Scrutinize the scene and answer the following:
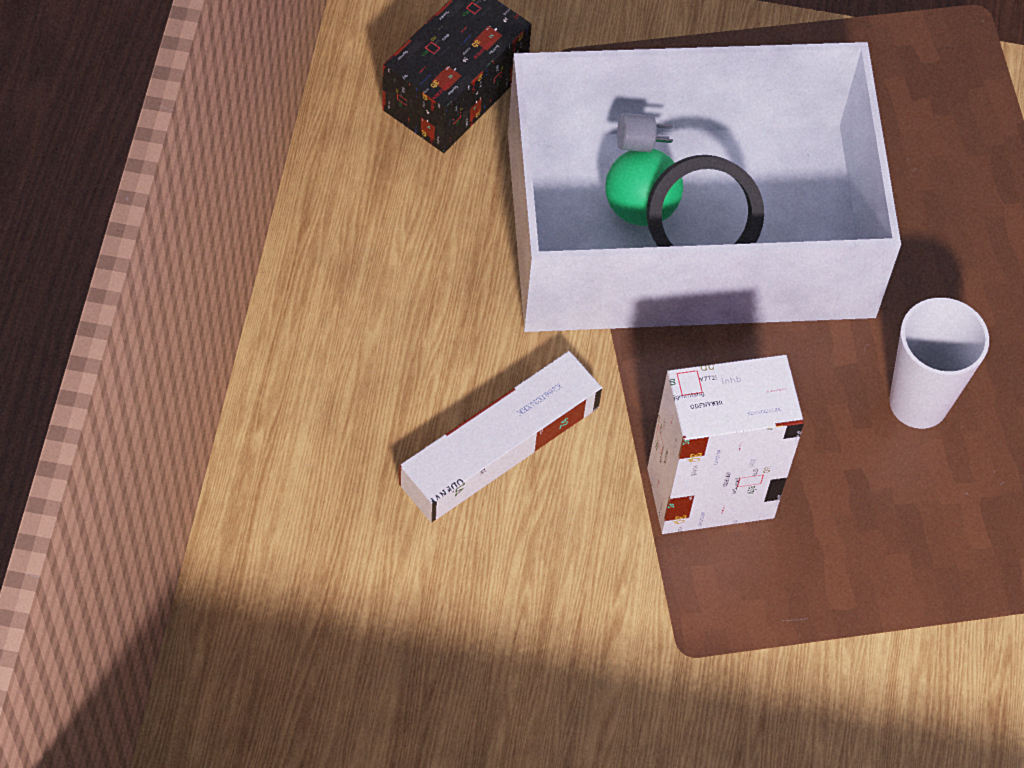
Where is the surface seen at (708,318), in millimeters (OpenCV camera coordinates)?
(166, -55, 2174)

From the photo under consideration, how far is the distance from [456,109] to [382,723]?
54.4 cm

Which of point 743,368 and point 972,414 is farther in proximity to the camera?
point 972,414

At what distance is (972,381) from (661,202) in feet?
0.99

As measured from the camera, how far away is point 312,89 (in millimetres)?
2279

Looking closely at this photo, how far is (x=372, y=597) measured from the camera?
205.2 cm

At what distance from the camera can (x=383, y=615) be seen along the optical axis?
204.5cm

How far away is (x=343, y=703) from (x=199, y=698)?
112mm

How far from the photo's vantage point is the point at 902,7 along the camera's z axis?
3.26m

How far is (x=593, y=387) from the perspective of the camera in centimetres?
210.9

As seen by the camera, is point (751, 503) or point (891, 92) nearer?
point (751, 503)

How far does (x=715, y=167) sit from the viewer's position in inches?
84.50

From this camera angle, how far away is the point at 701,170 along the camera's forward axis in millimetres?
2253

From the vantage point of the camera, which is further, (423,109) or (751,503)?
(423,109)

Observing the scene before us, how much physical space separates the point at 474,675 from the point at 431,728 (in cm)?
5.6

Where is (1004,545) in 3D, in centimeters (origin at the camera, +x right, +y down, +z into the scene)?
(40.0, 13.1, 209.8)

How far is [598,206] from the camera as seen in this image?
2.23 metres
